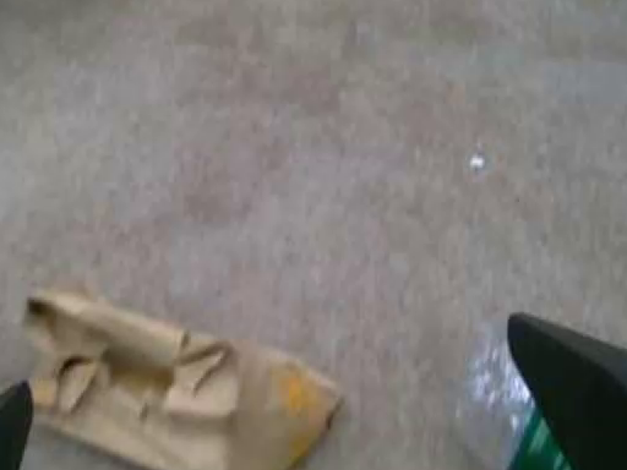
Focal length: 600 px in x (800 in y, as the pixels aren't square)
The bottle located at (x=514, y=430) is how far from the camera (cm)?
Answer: Approx. 27.7 cm.
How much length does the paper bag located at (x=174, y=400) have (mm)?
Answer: Approx. 160 mm.
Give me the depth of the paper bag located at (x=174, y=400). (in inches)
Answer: Approx. 11.9 in.
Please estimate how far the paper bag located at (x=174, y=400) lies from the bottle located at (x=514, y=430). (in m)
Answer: Approx. 0.162 m.
